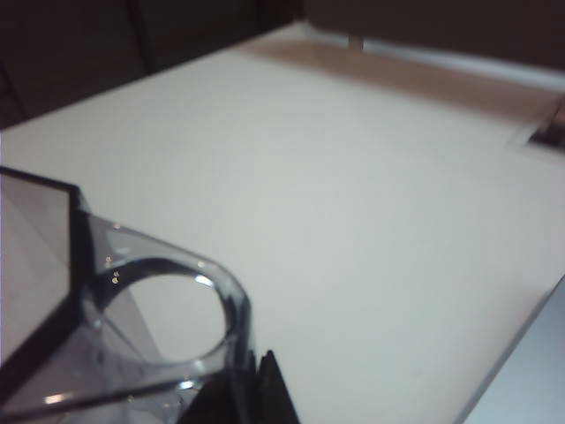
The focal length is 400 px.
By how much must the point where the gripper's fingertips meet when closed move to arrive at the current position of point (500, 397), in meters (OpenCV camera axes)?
(0.108, 0.049, 0.092)

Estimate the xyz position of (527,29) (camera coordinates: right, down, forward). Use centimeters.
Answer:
(27.0, -20.4, 45.2)

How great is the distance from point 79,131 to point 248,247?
0.33m

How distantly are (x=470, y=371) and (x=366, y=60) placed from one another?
0.51 metres

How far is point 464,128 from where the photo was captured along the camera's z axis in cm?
42.6

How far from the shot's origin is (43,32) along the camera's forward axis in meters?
2.06

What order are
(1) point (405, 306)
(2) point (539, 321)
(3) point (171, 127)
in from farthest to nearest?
1. (3) point (171, 127)
2. (1) point (405, 306)
3. (2) point (539, 321)

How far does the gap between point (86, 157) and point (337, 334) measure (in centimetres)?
35.5

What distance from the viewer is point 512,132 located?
1.342 ft

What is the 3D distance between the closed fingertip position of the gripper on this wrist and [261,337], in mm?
159

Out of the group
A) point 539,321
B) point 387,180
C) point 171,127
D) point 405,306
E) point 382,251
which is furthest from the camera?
point 171,127

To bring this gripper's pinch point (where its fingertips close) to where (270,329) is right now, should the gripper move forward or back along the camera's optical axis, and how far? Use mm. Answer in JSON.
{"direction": "forward", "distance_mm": 157}

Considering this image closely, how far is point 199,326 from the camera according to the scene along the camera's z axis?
0.852 feet

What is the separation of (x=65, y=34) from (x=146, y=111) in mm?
2032

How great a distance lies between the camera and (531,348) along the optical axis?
20.4 centimetres

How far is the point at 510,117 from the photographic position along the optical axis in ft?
1.42

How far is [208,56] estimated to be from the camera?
2.307 feet

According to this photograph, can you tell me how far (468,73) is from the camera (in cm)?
53.9

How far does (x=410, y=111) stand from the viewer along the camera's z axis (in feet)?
1.53

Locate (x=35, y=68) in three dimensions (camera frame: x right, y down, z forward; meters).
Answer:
(-1.307, -0.738, 2.089)

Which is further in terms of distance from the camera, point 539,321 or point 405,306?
point 405,306

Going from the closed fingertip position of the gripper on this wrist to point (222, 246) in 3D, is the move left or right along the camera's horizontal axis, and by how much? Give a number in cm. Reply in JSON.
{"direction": "left", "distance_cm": 4.3}

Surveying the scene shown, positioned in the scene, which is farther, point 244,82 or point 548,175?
point 244,82

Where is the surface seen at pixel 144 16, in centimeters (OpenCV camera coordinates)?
(-79.9, -108.4, 225.1)

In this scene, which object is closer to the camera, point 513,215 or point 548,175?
point 513,215

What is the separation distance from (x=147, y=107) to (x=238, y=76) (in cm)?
14.8

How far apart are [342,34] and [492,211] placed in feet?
1.44
